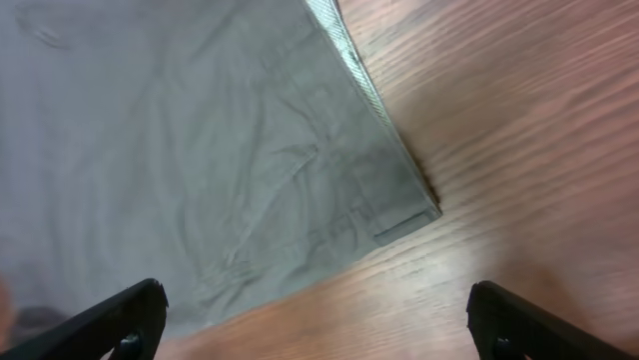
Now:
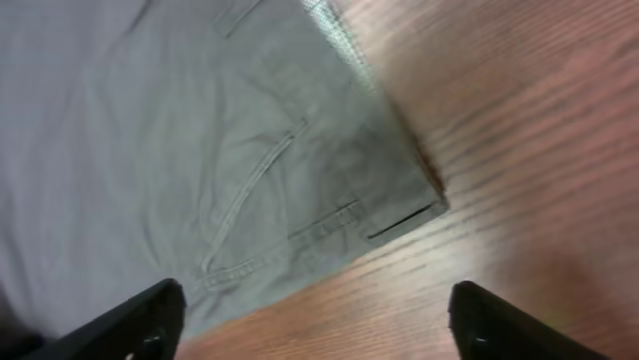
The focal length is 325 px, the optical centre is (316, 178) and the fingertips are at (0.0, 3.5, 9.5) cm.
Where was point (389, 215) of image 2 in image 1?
[393, 217]
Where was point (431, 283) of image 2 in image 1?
[427, 286]
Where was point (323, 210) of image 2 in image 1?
[339, 211]
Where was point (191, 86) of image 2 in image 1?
[237, 105]
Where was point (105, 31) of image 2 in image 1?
[173, 56]
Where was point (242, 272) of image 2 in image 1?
[264, 264]
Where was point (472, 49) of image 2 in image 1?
[461, 95]
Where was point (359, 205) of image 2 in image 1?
[369, 207]
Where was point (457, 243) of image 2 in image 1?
[448, 251]
